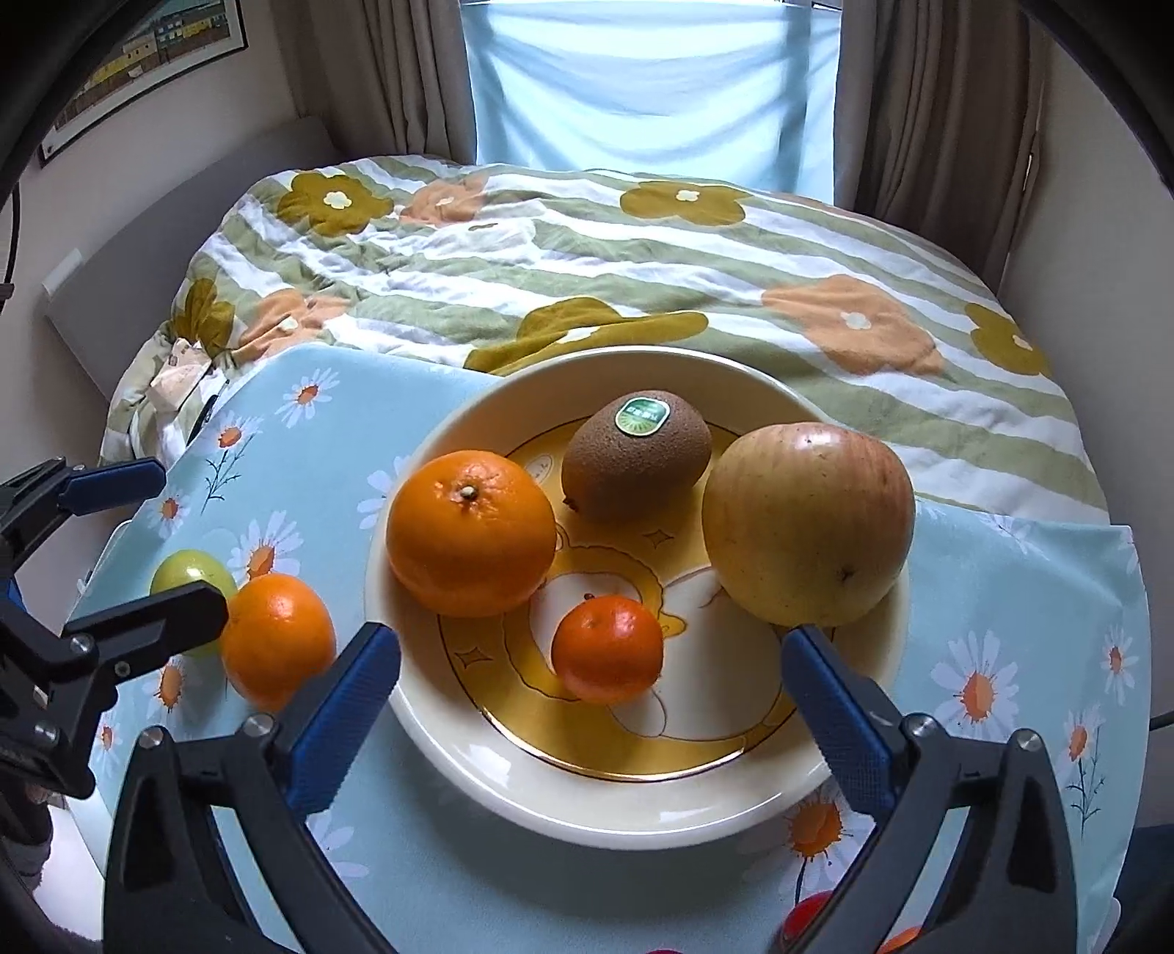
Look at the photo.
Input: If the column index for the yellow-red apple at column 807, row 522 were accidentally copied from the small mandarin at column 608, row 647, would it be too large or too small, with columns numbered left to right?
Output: Too small.
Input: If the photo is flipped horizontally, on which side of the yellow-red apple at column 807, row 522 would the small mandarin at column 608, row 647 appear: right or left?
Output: Right.
